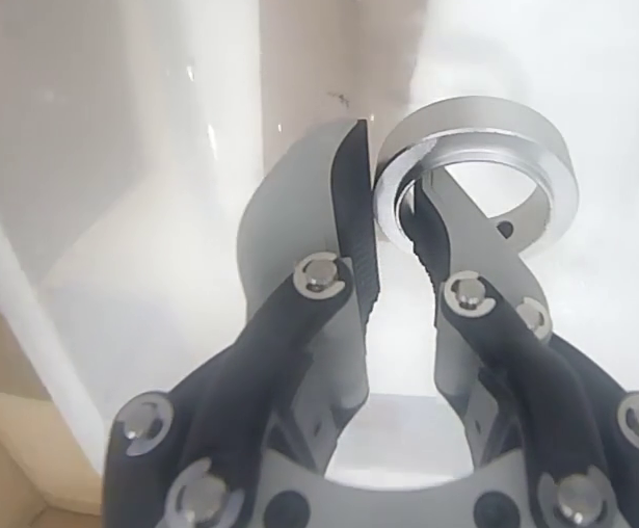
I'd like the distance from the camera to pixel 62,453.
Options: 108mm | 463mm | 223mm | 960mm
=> 463mm
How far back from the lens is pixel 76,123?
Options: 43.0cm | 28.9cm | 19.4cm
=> 19.4cm
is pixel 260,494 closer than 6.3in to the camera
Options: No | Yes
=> Yes
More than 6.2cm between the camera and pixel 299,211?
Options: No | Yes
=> Yes
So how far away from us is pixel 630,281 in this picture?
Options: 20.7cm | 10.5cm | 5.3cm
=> 20.7cm
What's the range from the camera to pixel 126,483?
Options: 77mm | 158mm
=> 77mm
